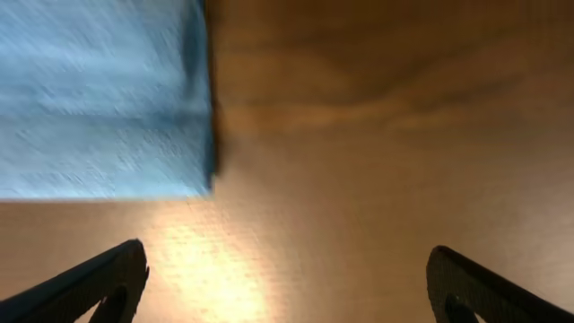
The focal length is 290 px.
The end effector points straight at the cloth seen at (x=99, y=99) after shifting 97 mm left and 38 mm up.
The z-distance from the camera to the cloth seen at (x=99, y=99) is 151 mm.
